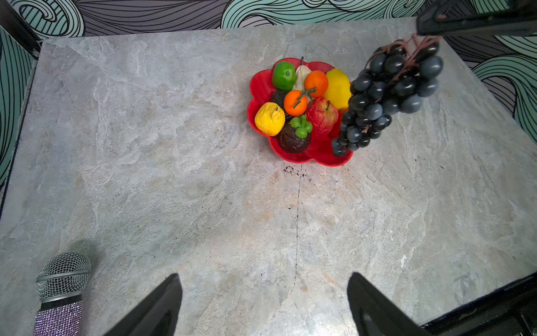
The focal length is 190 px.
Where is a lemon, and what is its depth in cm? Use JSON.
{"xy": [269, 120], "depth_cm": 32.6}
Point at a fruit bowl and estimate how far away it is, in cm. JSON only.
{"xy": [263, 77], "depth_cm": 40.0}
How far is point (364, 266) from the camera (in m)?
0.32
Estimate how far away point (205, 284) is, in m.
0.28
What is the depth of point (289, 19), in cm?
56.7
